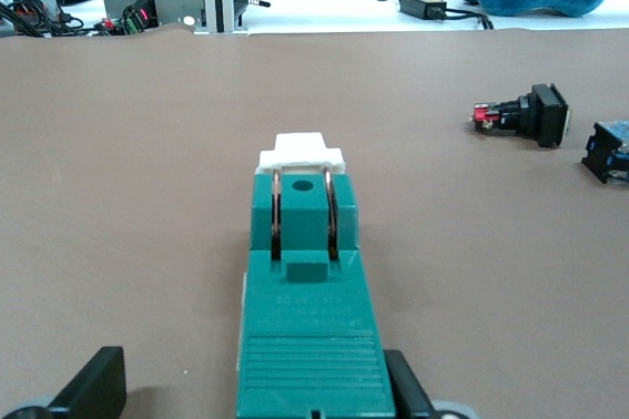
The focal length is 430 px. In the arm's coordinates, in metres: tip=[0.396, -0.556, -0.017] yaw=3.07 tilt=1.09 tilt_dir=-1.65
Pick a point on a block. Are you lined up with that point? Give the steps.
Block: at (308, 306)
Spot straight below the gripper: (250, 373)
Offset right in the picture ~ 0.021 m
Offset up in the picture ~ -0.002 m
Picture right, in the arm's axes = (cos(yaw), sin(yaw)) = (cos(3.07), sin(3.07)) = (-0.997, 0.072)
Picture up, in the arm's axes = (-sin(yaw), cos(yaw)) = (-0.072, -0.997)
Move = offset right * picture right + offset up * picture up = 0.021 * (-0.997, 0.072) + (-0.002) * (-0.072, -0.997) = (-0.021, 0.004) m
Target = tip + move = (0.396, -0.556) + (-0.021, 0.004) = (0.375, -0.552) m
Length of the move = sqrt((-0.021)**2 + 0.004**2) = 0.021 m
Lined up (within 0.02 m)? 0.021 >= 0.02, so no
